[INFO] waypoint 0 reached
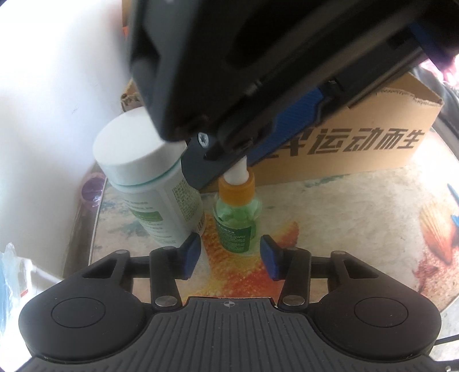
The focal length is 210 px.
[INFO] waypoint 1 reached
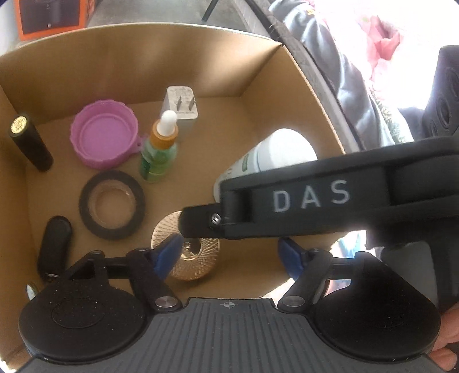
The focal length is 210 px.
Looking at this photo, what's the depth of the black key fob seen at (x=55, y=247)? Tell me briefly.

Close to 135 millimeters.

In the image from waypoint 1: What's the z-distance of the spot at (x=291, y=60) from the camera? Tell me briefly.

Maybe 200 millimeters.

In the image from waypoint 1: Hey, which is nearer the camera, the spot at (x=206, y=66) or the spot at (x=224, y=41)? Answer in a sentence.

The spot at (x=224, y=41) is in front.

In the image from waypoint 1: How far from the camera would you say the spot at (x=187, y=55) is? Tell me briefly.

Close to 180 millimeters.

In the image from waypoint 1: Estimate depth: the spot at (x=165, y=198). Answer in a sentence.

I'd say 207 millimeters.

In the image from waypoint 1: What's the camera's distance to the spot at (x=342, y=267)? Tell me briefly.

Depth: 84 millimeters.

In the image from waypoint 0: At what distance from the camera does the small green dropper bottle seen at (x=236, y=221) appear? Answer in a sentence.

It's roughly 126 millimeters from the lens.

